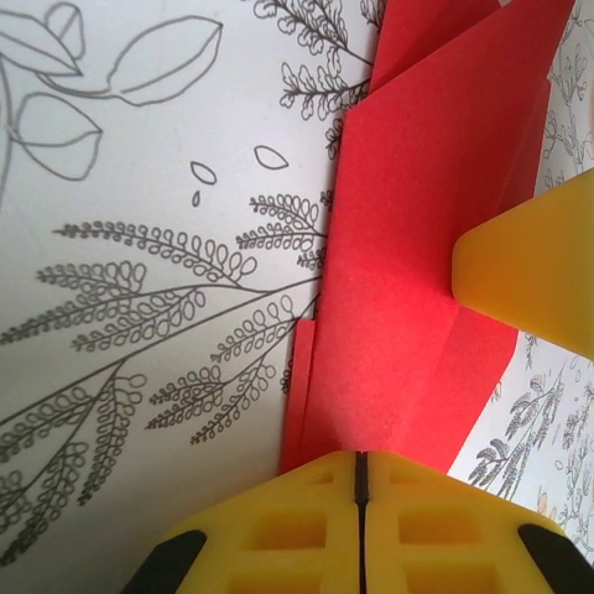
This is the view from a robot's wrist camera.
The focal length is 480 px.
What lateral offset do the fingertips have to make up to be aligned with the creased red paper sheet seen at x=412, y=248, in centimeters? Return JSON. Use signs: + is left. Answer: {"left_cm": -1.1}
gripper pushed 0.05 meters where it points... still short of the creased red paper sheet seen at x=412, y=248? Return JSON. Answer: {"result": false}
